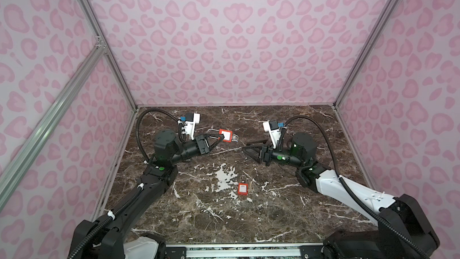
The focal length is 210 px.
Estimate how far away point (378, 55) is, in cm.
94.6
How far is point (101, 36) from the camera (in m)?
0.912
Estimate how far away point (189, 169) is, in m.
0.978
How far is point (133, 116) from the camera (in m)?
1.233
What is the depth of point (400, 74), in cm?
83.8
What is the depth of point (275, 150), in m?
0.696
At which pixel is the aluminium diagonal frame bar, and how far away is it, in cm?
(12, 166), 54.6 cm
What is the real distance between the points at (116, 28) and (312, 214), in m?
1.126
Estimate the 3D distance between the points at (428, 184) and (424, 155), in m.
0.096
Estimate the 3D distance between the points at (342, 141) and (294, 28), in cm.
59.5
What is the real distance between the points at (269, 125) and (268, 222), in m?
0.401
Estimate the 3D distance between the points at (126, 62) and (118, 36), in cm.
13.6
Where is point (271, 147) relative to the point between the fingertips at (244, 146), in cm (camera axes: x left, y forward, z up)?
-7.9, -7.1, 0.5
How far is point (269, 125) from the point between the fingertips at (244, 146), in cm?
12.1
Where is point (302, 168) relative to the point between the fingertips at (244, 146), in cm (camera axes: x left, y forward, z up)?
-16.7, -10.2, -5.6
